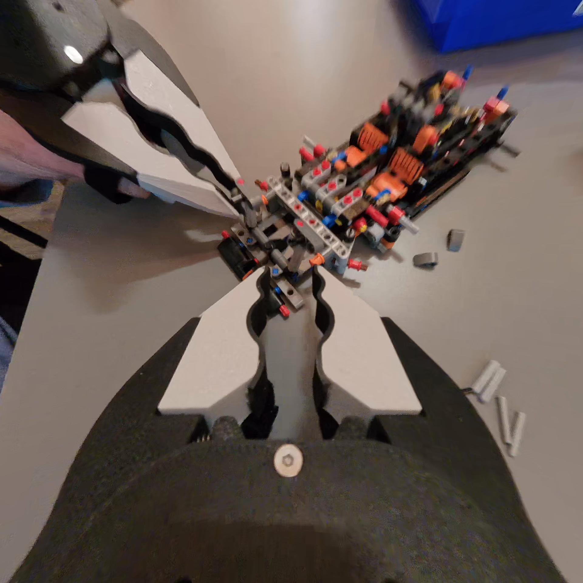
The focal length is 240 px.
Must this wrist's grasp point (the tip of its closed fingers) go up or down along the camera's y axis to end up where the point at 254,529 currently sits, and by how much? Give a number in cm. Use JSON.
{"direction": "down", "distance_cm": 5.5}

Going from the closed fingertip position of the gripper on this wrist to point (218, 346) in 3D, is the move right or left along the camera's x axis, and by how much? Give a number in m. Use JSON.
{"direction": "left", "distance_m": 0.024}

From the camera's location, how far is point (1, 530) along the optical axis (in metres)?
0.147

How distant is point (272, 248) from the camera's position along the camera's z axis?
17.3cm

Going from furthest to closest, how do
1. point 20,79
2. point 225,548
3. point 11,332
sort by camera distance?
point 11,332, point 20,79, point 225,548

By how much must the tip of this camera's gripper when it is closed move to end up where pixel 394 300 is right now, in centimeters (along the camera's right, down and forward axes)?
(7.2, 2.1, 2.0)

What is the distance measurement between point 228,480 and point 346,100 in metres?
0.309

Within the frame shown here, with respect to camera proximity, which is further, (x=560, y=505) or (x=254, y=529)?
(x=560, y=505)

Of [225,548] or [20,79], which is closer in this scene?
[225,548]

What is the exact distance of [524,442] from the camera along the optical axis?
5.38 inches

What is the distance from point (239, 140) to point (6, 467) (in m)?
0.308

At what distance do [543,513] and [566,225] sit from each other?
183 mm

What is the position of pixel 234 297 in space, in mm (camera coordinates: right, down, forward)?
(-24, 3, 104)

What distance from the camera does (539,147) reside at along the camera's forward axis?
0.661 feet

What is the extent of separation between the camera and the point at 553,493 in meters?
0.128

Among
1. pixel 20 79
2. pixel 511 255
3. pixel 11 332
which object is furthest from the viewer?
pixel 11 332

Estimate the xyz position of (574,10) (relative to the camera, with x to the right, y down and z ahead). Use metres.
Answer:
(0.261, -0.259, 0.225)

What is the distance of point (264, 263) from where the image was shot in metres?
0.181

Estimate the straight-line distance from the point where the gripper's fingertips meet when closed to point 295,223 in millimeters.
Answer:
40

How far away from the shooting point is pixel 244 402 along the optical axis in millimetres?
69

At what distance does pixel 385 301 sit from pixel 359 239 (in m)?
0.053

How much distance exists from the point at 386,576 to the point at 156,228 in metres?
0.244

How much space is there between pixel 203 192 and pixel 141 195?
0.067 metres

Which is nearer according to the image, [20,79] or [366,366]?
[366,366]

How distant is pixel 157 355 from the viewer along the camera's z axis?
0.077 m

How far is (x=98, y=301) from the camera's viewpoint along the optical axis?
19.6 cm

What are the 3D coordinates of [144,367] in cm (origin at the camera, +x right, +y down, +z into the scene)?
(-4.4, 2.3, 7.3)
